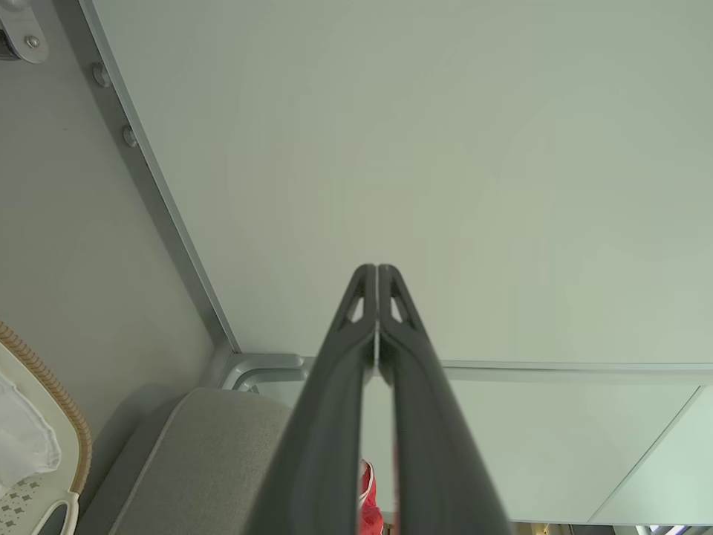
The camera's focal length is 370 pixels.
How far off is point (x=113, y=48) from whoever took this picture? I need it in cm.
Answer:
50.9
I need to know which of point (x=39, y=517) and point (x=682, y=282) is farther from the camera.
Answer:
point (x=682, y=282)
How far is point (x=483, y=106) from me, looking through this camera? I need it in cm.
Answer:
49.9
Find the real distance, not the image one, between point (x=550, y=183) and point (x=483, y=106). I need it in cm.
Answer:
16.8
